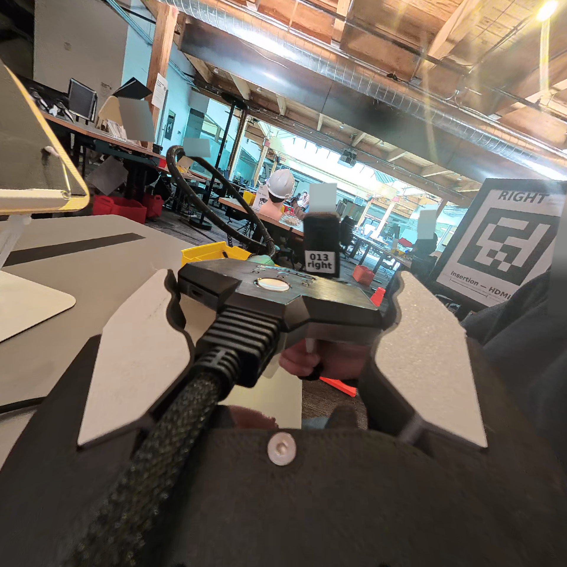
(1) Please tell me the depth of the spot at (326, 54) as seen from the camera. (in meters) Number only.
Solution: 3.14
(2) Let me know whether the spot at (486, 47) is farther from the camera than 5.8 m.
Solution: no
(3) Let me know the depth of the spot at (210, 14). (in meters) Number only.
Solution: 3.10
